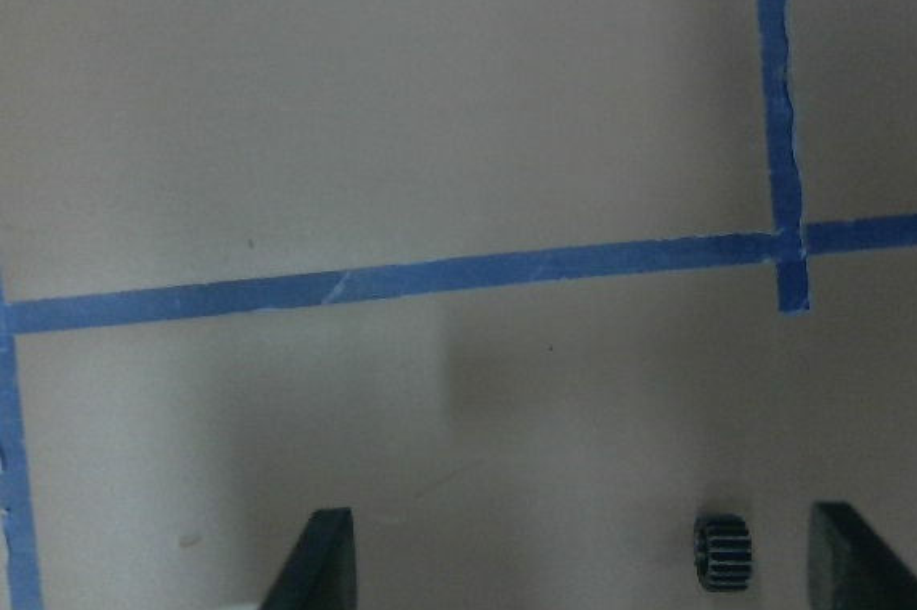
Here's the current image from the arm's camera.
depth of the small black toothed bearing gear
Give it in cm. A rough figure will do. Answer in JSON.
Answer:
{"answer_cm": 22}
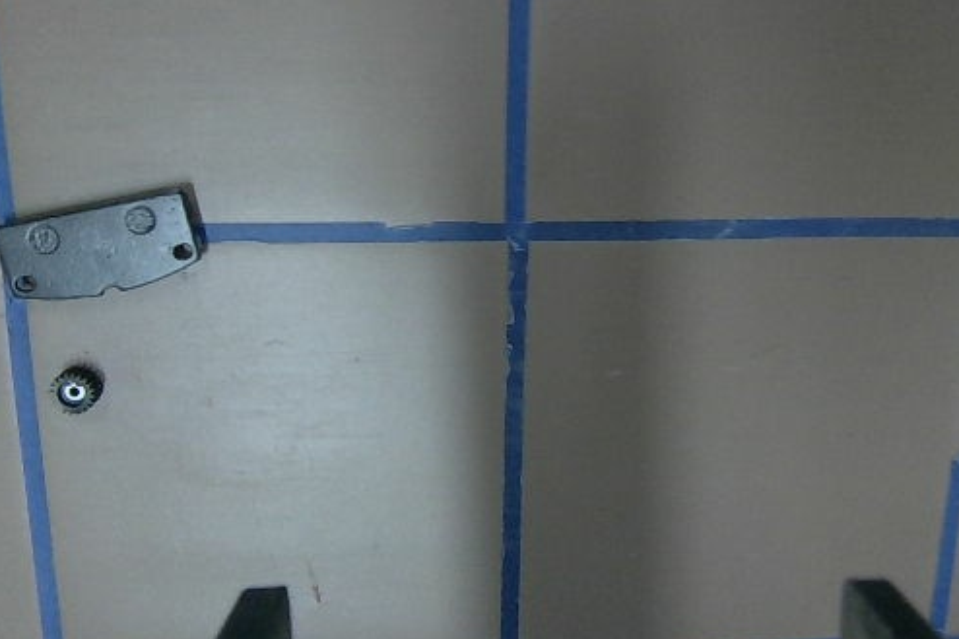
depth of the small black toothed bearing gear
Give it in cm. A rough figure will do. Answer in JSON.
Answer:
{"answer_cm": 43}
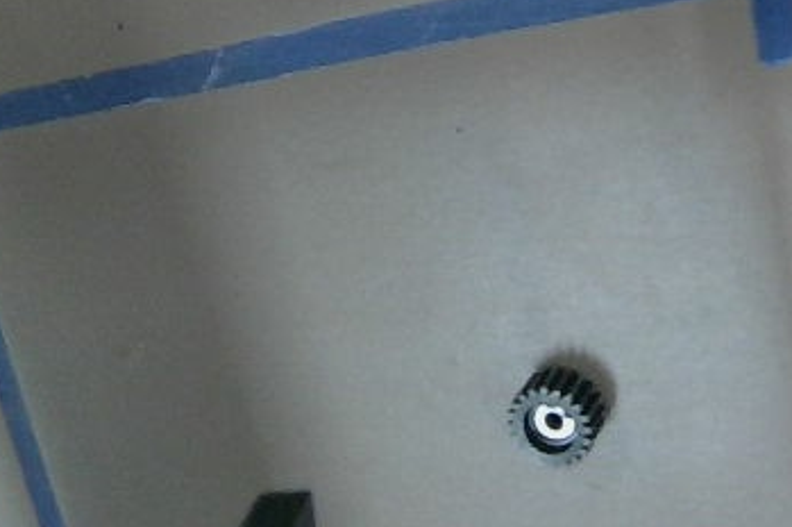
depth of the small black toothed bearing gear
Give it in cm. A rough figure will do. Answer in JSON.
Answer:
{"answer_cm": 25}
